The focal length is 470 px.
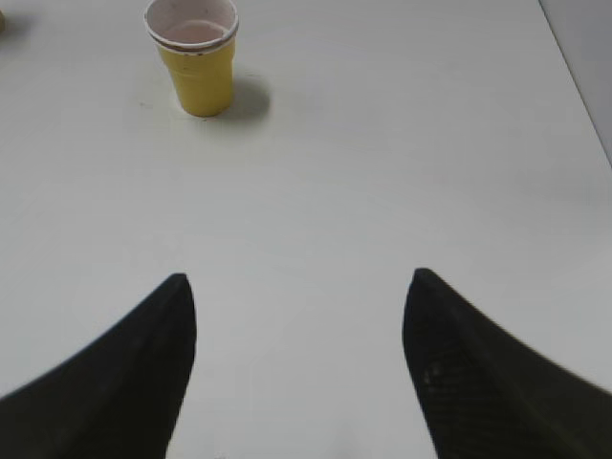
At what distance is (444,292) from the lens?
106 mm

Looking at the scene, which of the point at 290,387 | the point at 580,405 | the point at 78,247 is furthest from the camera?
the point at 78,247

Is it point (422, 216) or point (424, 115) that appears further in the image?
point (424, 115)

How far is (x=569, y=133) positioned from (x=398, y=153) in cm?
15.9

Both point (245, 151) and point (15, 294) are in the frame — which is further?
point (245, 151)

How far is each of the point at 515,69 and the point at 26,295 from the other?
18.22 inches

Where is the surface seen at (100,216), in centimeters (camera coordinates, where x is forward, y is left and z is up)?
(35.6, 15.6, -0.3)

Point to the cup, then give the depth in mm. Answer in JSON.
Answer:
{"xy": [193, 54], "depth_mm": 344}

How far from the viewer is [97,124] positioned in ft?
1.32

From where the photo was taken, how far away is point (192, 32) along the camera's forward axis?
1.297 ft

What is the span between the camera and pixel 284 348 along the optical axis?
312 millimetres

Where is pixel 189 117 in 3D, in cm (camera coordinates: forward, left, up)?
(41.1, 10.3, 8.3)

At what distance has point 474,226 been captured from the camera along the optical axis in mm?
369

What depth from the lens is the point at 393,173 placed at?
39.1 cm

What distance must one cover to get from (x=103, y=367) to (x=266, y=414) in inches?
9.28

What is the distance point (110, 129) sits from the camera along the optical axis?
40.0cm

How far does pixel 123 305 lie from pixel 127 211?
0.07m

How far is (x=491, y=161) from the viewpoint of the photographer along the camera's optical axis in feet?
1.32
